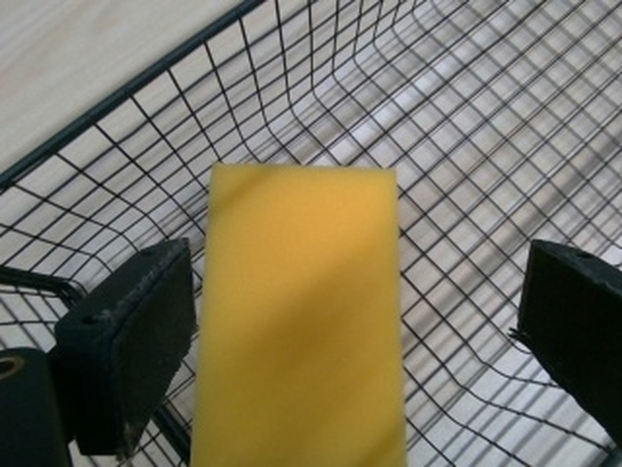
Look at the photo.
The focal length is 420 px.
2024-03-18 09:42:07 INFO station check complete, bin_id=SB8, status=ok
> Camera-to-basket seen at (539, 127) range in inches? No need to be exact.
8 inches
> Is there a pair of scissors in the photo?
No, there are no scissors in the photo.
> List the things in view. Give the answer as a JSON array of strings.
["yellow sponge-like block", "dark wire basket", "black gripper fingers", "pale surface"]
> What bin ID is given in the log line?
The bin ID in the log line is SB8.
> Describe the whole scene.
A yellow, sponge-like rectangular block is seen from above against a dark wire mesh basket. Two black gripper fingers reach in from the left and right sides. A pale surface shows around the basket and through its mesh.
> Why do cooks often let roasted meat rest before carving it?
Resting helps the meat hold on to more of its juices when it is carved.
